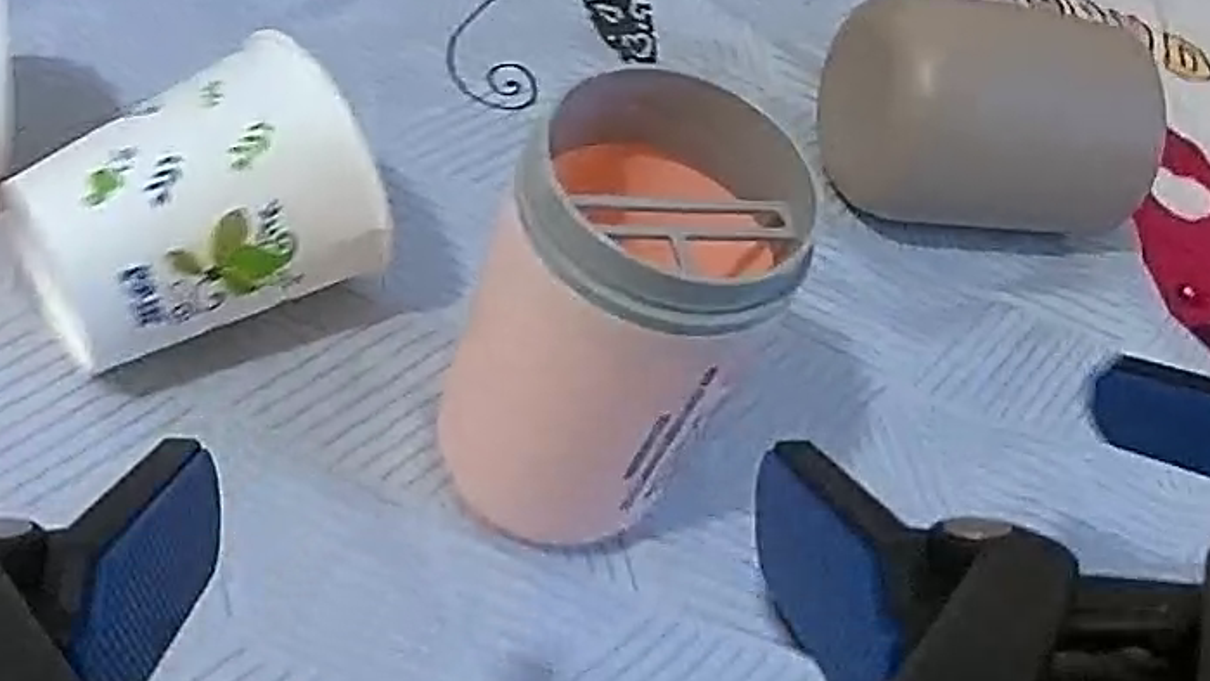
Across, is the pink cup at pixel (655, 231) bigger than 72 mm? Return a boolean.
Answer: false
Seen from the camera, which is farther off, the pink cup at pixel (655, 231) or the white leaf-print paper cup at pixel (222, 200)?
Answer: white leaf-print paper cup
